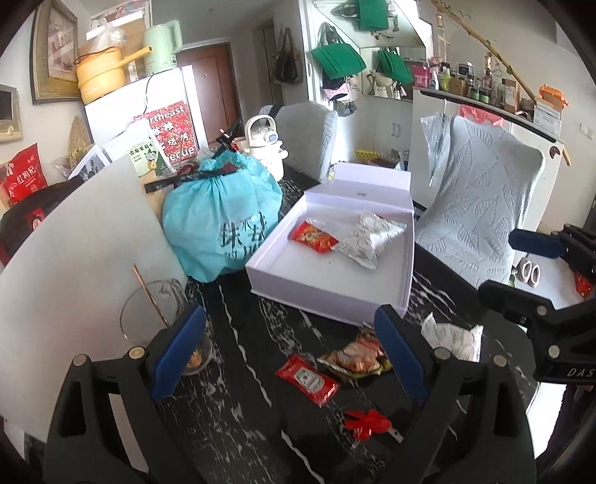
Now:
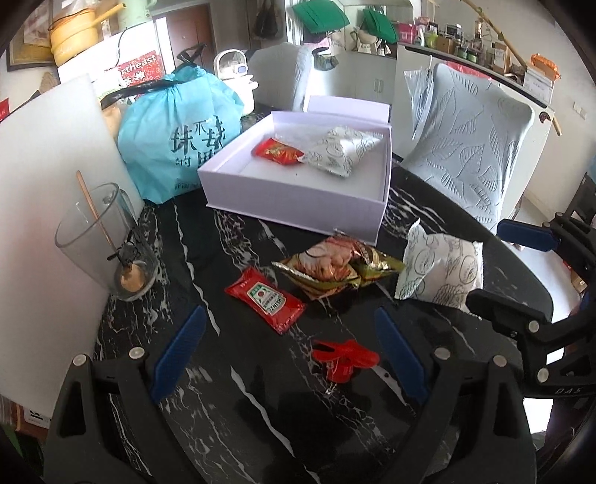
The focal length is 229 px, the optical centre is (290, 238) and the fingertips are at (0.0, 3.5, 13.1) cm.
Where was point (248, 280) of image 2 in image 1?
[294, 366]
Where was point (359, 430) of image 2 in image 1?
[374, 470]
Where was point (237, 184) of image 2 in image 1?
[282, 283]
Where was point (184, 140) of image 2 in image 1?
[232, 237]
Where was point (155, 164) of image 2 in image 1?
[203, 254]
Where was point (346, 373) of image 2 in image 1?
[367, 434]
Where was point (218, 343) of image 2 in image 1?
[269, 412]
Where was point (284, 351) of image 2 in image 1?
[321, 416]
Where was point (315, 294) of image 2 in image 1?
[347, 378]
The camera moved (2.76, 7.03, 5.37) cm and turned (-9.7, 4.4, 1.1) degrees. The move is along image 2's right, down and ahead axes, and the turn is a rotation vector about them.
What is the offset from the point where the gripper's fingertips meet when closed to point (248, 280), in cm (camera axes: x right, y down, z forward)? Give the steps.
Match in image 1: (294, 366)
Lens distortion: too large to triangulate
Depth ≈ 21.4 cm
Right of the camera ≈ -4.1 cm
Down from the camera ≈ 4.0 cm
Offset = (right, down, depth) − fingertips = (-4.1, 4.0, 21.4) − (0.0, 3.5, 13.1) = (-4.1, 0.5, 8.3) cm
Between the fingers? no
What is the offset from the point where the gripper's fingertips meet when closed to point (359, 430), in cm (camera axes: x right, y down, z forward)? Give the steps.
Match in image 1: (374, 470)
Lens distortion: too large to triangulate
Depth ≈ 12.5 cm
Right of the camera ≈ 5.3 cm
Down from the camera ≈ 14.9 cm
Offset = (right, down, depth) − fingertips = (5.3, 14.9, 12.5) − (0.0, 3.5, 13.1) = (5.3, 11.4, -0.6) cm
Between the fingers? no
